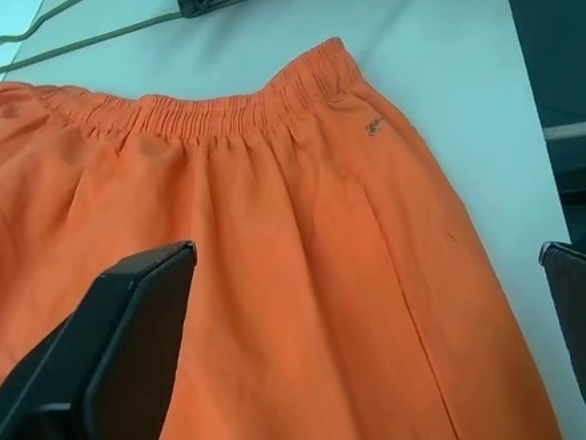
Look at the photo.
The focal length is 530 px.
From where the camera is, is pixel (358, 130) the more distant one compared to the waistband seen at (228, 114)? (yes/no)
no
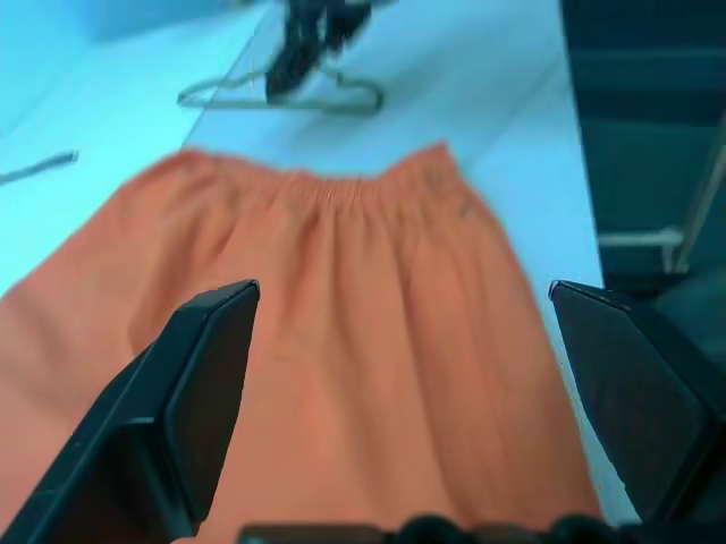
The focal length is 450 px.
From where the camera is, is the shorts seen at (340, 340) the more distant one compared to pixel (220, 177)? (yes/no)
no
